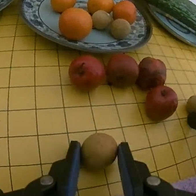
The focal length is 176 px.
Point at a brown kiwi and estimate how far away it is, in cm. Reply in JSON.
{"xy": [99, 151], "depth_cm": 11.1}
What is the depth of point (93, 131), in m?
0.143
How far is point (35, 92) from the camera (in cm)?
14.5
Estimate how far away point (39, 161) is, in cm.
11.9
